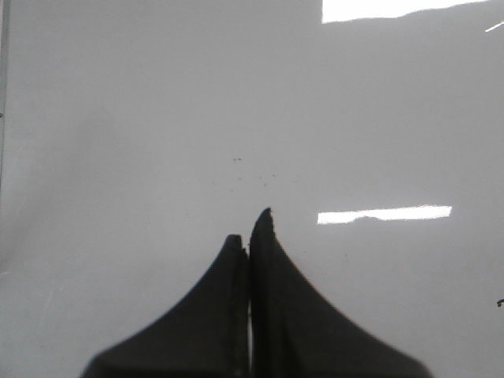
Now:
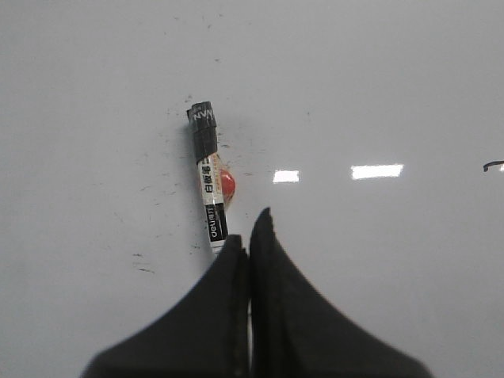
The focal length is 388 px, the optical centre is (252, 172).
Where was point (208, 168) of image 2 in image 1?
hidden
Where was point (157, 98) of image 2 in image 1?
hidden
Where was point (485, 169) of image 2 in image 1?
[499, 306]
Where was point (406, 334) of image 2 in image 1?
out of view
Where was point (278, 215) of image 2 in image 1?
hidden
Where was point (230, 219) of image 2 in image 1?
hidden
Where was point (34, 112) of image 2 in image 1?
[135, 255]
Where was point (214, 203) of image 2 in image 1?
hidden
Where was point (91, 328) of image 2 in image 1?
out of view
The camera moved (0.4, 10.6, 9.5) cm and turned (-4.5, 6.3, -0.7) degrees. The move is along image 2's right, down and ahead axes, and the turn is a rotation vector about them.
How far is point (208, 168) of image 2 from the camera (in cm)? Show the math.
In image 1: hidden, so can't triangulate
Estimated depth ≈ 30.4 cm
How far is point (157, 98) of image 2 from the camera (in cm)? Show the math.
In image 1: hidden, so can't triangulate
Estimated depth ≈ 33.0 cm
